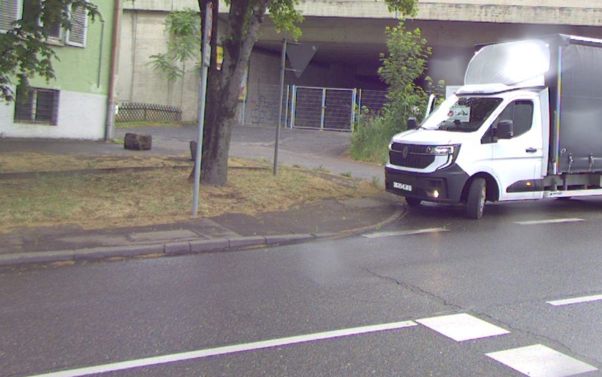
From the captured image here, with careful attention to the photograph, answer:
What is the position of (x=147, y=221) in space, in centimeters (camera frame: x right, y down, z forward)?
(-216, 43, 894)

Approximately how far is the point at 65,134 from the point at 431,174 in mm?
11527

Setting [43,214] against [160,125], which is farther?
[160,125]

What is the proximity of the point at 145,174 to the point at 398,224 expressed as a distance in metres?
4.98

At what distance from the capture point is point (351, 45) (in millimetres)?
35244

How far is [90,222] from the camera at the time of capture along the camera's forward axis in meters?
8.71

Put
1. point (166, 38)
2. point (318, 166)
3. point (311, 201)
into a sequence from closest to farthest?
point (311, 201), point (318, 166), point (166, 38)

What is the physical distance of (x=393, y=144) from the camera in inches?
439

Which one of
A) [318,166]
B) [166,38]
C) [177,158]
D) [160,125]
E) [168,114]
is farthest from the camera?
[168,114]

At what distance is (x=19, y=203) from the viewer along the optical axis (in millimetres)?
9357

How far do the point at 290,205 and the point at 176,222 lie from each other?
221cm

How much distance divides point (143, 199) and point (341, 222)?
3221 mm

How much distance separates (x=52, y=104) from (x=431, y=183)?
11707 mm

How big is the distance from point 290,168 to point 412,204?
321 centimetres

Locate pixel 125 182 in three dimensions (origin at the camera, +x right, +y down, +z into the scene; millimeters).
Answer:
(-3078, -125, 11092)

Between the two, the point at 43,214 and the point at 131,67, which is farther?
the point at 131,67

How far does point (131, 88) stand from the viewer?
3285 centimetres

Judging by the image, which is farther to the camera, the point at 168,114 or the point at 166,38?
the point at 168,114

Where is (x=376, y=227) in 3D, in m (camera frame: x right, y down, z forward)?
(1.13, 0.54, 9.14)

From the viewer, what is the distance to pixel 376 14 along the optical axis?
29.8 m

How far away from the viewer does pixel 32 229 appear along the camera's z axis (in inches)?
321

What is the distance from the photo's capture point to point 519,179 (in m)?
11.0

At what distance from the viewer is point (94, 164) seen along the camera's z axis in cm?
1192
